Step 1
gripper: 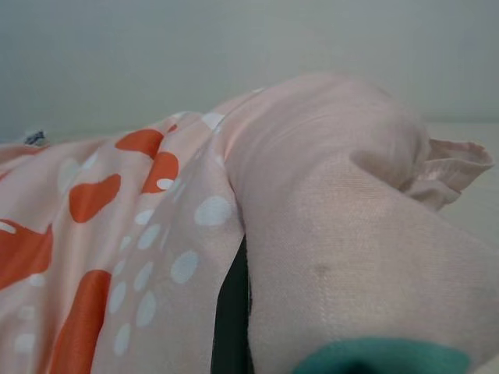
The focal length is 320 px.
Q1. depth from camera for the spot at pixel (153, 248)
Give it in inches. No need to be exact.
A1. Seen from the camera, the spot at pixel (153, 248) lies at a depth of 5 in.

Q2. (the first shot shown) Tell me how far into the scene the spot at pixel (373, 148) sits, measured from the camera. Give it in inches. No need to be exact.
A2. The depth of the spot at pixel (373, 148) is 4 in.

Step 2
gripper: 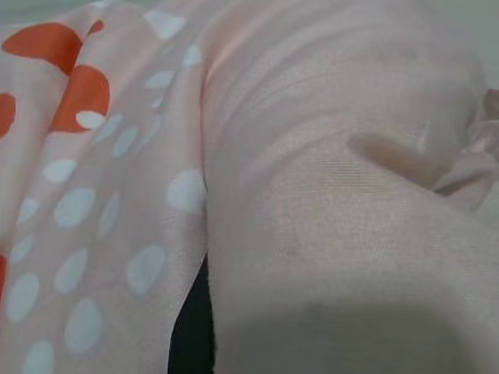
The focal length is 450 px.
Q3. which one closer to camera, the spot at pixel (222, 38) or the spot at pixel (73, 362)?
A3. Depth-wise, of the spot at pixel (222, 38) and the spot at pixel (73, 362), the nearer is the spot at pixel (73, 362).

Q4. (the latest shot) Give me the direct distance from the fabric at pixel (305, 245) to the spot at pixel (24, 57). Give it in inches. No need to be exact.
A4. The distance from the fabric at pixel (305, 245) to the spot at pixel (24, 57) is 6 in.

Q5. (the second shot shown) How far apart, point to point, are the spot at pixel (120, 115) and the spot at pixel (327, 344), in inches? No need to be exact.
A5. A string stretched from the spot at pixel (120, 115) to the spot at pixel (327, 344) would measure 4 in.

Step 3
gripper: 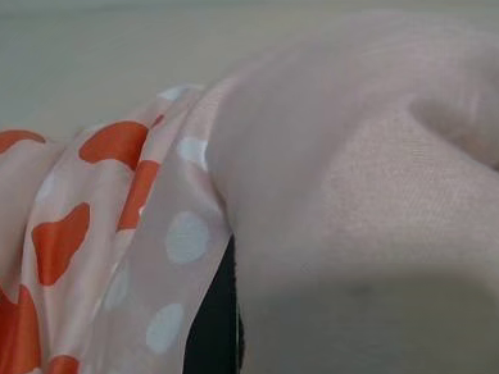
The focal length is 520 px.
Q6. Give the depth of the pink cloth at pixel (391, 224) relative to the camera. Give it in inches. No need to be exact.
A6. From the look of it, the pink cloth at pixel (391, 224) is 3 in from the camera.

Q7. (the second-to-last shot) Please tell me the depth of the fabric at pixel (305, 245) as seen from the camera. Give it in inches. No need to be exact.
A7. The fabric at pixel (305, 245) appears at a camera distance of 3 in.

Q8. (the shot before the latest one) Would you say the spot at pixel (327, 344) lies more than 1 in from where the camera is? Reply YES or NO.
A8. YES

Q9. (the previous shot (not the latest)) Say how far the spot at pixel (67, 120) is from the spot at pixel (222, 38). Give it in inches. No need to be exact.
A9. Measured in 3D, the distance from the spot at pixel (67, 120) to the spot at pixel (222, 38) is 2 in.

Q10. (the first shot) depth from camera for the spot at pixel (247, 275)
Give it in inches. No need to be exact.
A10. In camera coordinates, the spot at pixel (247, 275) has a depth of 3 in.

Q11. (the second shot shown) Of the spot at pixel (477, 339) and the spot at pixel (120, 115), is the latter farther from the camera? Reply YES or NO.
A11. YES

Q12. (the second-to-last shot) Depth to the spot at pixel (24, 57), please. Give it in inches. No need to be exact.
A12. Relative to the camera, the spot at pixel (24, 57) sits at a depth of 6 in.

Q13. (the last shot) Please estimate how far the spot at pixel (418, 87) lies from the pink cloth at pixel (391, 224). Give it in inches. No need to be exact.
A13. The segment joining the spot at pixel (418, 87) and the pink cloth at pixel (391, 224) has a length of 1 in.

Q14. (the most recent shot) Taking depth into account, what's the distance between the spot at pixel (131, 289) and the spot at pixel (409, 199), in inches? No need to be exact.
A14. The straight-line distance between the spot at pixel (131, 289) and the spot at pixel (409, 199) is 3 in.

